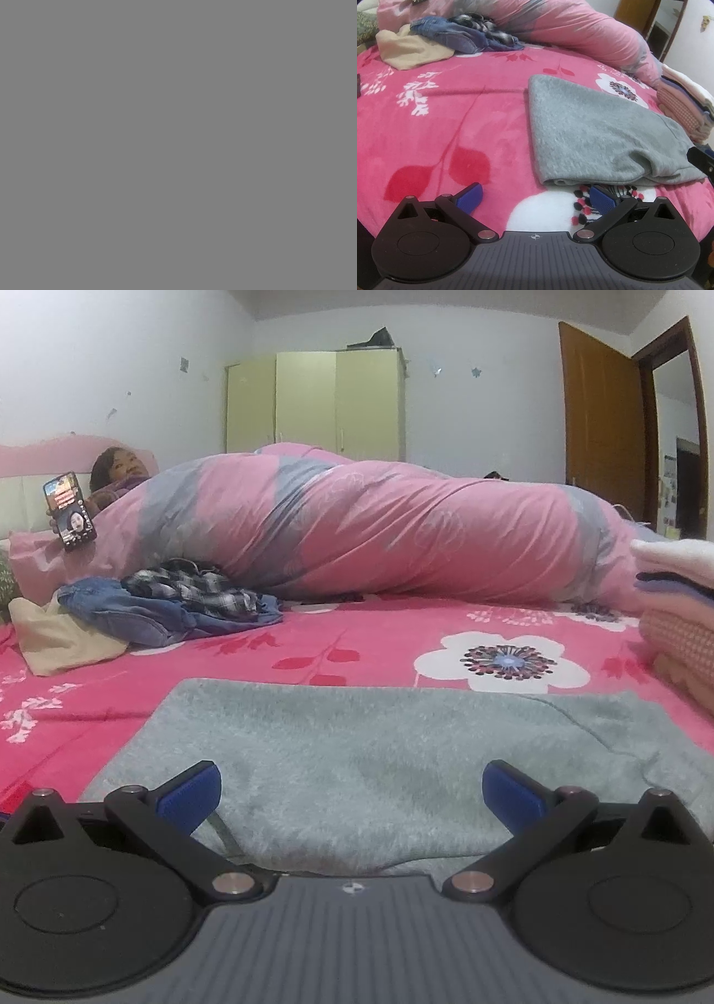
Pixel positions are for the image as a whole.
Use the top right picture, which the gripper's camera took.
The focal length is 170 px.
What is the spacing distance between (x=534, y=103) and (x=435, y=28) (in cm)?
37.5

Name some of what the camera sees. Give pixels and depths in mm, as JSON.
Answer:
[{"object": "pink bedspread", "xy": [446, 124], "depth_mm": 190}, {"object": "folded grey garment", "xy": [598, 133], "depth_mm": 214}]

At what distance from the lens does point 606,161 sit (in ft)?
0.616

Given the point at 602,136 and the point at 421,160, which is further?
the point at 602,136

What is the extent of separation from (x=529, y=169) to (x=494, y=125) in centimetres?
8.0

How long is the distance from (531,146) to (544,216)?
9.0cm

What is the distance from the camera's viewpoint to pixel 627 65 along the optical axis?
757mm

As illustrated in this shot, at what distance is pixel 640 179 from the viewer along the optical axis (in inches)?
7.89

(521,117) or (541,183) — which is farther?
(521,117)

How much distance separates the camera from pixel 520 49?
1.806ft

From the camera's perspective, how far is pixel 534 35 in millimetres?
605

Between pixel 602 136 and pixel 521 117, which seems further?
pixel 521 117

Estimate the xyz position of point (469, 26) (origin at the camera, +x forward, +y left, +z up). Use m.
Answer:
(0.363, 0.192, 0.346)

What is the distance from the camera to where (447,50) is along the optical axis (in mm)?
355

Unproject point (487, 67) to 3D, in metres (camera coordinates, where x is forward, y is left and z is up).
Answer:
(0.362, 0.118, 0.193)

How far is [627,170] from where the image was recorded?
18.2 centimetres

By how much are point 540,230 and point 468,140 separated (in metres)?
0.126

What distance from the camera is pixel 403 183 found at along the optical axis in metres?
0.119
